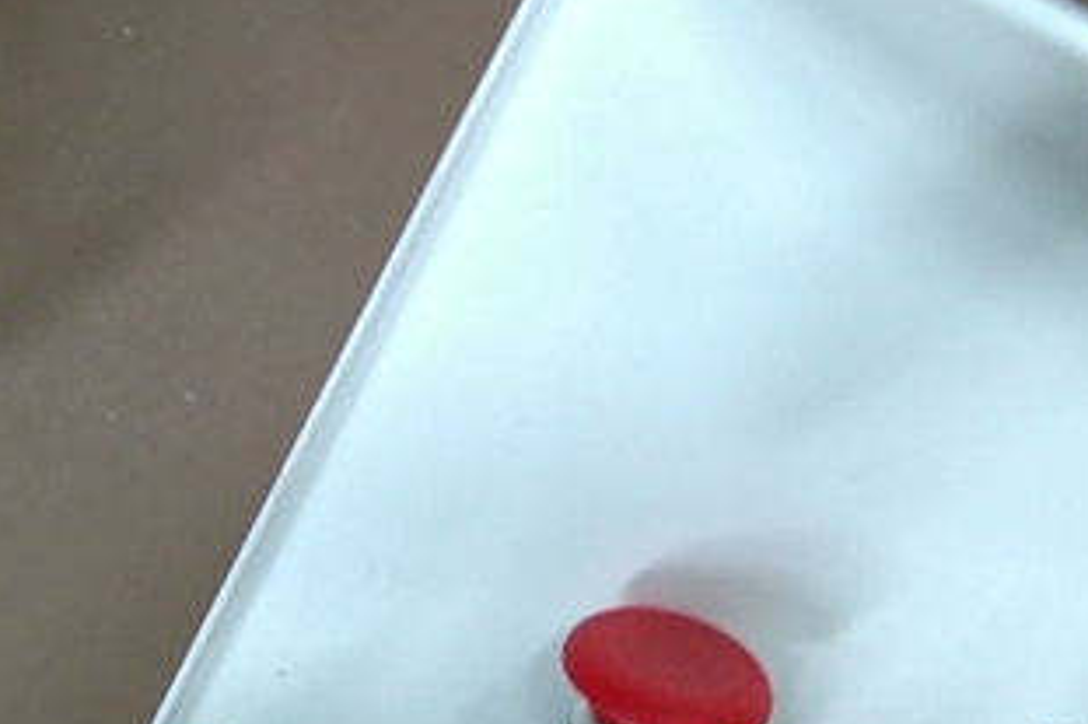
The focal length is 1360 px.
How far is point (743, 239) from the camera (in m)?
0.248
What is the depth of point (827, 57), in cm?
23.8
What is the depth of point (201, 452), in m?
0.409
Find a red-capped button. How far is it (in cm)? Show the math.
Location: (666, 676)
Opposite edges: (571, 680), (767, 680)
Apparent size = 767 - 571 = 196 px
Actual size ~ 3.7 cm
Depth = focal length * actual size / apparent size = 1360 * 3.7 / 196 = 25.7 cm
